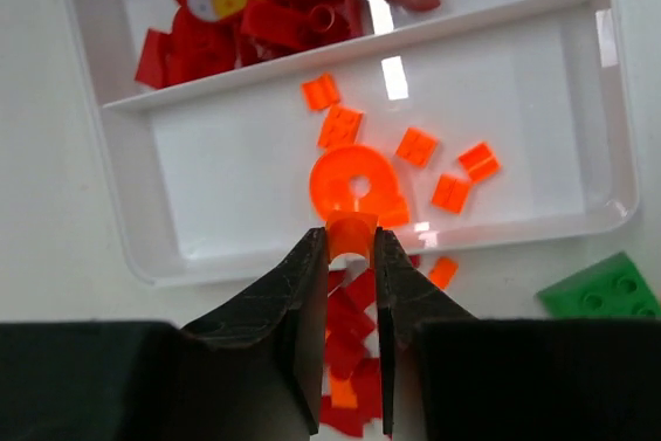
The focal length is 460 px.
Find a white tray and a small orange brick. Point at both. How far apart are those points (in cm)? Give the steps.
White tray: pixel (511, 67), depth: about 22.5 cm
Small orange brick: pixel (418, 145), depth: about 23.5 cm
Gap across the image: about 5.9 cm
Depth gap = 23.5 - 22.5 = 1.0 cm
Straight-line distance = sqrt(gap across the image^2 + depth gap^2) = sqrt(5.9^2 + 1.0^2) = 6.0 cm
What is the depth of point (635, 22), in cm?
20.9
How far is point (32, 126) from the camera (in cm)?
32.6
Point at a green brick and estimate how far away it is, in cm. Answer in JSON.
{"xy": [611, 288], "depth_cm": 21.0}
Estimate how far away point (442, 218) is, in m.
0.243
